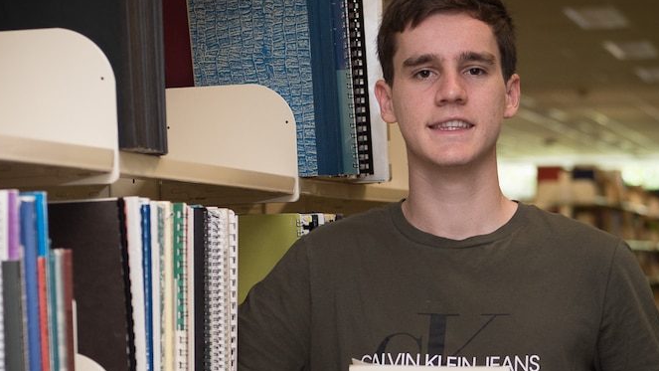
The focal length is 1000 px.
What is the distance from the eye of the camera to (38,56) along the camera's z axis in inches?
43.3

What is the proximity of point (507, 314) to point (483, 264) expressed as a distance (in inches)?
3.5

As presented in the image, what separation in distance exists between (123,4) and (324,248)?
622mm

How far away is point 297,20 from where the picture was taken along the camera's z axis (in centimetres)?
175

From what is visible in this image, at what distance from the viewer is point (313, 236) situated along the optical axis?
166 centimetres

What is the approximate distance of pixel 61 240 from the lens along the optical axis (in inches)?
42.5

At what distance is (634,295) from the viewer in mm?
1515

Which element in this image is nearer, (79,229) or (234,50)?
(79,229)

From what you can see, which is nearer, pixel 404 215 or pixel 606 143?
pixel 404 215

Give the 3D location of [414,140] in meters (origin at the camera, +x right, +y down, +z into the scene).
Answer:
(0.13, -0.07, 1.56)

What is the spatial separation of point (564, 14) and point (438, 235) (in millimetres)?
6148

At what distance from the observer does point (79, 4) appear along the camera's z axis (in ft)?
3.85

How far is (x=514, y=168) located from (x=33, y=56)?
56.8 ft

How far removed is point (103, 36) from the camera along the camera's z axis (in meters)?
1.16

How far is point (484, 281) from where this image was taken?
1.53 meters

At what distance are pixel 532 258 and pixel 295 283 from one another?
374 mm

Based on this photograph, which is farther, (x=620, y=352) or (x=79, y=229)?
(x=620, y=352)

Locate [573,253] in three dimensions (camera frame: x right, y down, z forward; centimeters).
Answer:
(37, 10, 155)

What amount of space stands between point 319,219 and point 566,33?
6.59 metres

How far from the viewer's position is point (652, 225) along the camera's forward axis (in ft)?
39.1

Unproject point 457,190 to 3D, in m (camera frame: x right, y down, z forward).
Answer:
(0.20, 0.01, 1.58)

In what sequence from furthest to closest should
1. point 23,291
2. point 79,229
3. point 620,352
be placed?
point 620,352 > point 79,229 > point 23,291

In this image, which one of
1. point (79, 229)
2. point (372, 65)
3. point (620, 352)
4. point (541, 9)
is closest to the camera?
point (79, 229)
